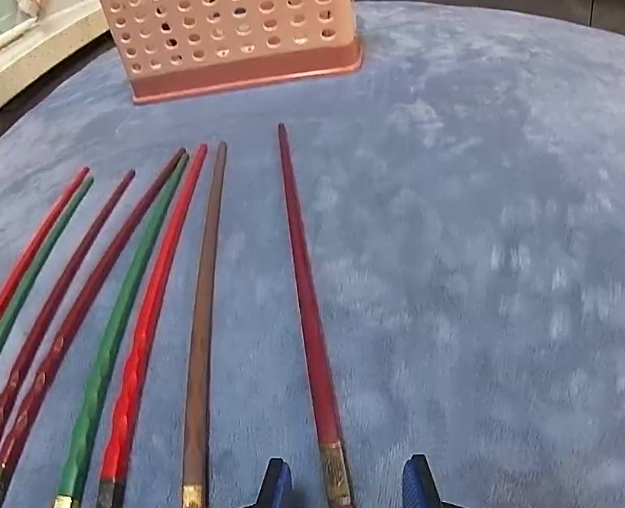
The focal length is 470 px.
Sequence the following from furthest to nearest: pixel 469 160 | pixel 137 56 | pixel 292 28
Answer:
pixel 137 56
pixel 292 28
pixel 469 160

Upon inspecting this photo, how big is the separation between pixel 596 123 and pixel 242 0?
242 mm

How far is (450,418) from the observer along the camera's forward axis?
135 mm

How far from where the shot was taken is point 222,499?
128mm

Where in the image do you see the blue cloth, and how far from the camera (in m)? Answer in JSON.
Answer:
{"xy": [571, 262], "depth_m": 0.173}

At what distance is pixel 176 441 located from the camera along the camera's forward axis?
145 mm

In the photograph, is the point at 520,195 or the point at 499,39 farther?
the point at 499,39

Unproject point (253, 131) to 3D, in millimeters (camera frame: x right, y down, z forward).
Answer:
(-36, -76, 285)

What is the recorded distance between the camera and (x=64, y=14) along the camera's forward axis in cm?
70.5

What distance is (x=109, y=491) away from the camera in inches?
5.08

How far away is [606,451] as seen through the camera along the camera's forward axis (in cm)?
11.6

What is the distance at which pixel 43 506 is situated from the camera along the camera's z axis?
0.434 ft

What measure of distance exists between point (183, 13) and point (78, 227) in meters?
0.171

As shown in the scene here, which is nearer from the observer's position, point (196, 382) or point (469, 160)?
point (196, 382)

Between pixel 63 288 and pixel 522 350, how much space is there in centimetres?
20.4

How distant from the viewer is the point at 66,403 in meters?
0.163

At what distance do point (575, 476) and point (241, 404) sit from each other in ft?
0.362

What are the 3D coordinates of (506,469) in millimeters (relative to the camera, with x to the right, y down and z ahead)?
(57, 61, 120)

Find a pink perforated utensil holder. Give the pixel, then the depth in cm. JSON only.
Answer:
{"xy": [230, 8], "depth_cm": 29.9}
